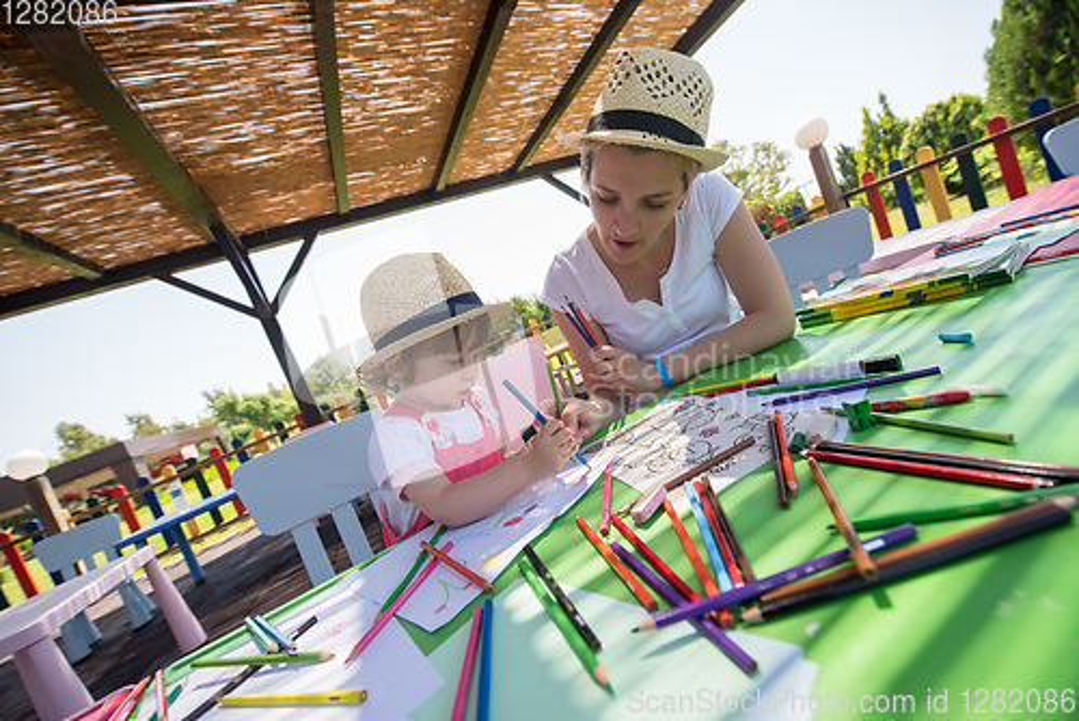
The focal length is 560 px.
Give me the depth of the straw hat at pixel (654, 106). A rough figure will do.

75cm

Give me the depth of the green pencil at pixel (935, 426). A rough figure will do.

46cm

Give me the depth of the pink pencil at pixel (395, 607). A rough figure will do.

53cm

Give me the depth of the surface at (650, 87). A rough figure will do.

76cm

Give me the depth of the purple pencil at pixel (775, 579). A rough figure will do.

35cm

